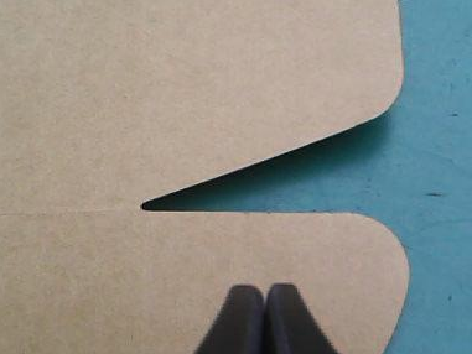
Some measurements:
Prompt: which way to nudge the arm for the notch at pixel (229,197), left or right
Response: left

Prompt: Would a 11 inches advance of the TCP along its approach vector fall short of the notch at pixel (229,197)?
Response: no

